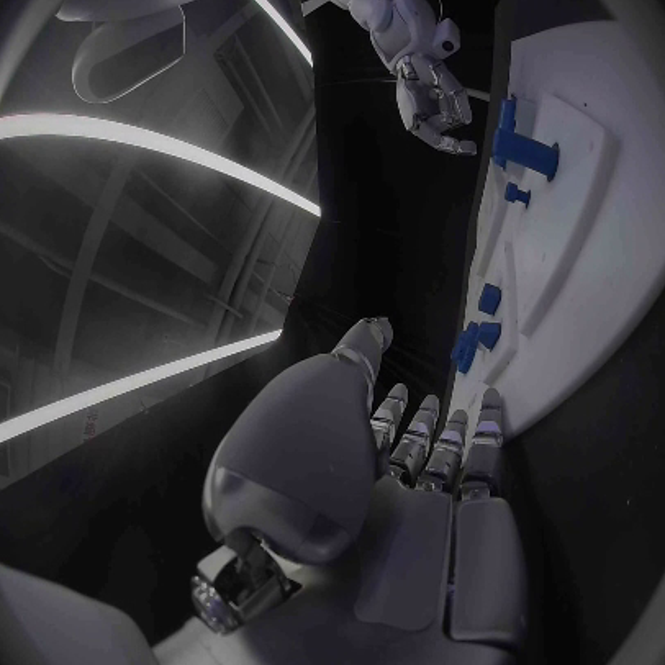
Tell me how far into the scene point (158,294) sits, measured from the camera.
1.84 metres.
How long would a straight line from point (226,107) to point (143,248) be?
1.52 metres.
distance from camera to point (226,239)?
2.55 metres.
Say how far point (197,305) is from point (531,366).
2.87 metres.
